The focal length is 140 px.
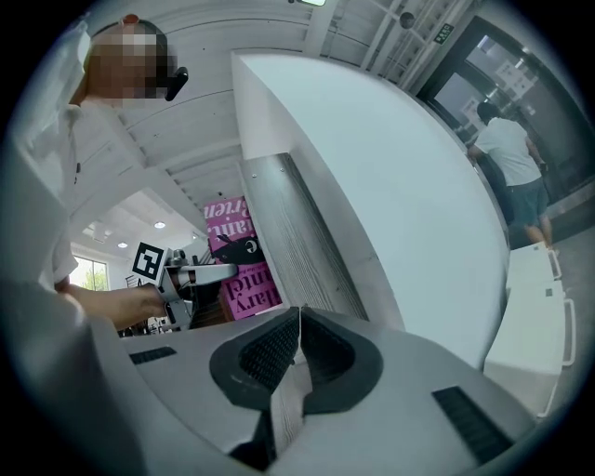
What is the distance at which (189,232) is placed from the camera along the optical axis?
5.876m

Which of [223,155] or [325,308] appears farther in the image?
[223,155]

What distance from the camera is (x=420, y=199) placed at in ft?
0.699

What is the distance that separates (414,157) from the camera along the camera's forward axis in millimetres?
258

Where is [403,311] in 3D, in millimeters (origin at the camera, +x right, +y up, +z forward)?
(141, -101, 150)

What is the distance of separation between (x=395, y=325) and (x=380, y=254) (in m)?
0.116

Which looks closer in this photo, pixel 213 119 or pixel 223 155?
pixel 213 119

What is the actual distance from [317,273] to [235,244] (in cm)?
16.8

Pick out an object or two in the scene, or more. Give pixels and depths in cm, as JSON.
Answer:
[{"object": "pink book cover", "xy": [262, 289], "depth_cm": 25.8}]

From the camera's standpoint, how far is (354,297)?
0.779 ft

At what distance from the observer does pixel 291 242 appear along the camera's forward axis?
9.82 inches

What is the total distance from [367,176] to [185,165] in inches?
91.10

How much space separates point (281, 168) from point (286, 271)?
222 mm

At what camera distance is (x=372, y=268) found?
187mm

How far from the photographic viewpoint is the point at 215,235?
25.7 cm

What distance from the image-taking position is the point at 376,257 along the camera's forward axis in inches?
6.73

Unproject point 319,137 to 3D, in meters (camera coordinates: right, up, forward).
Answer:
(0.036, 0.180, 0.219)

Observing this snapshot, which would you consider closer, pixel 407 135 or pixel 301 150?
pixel 301 150
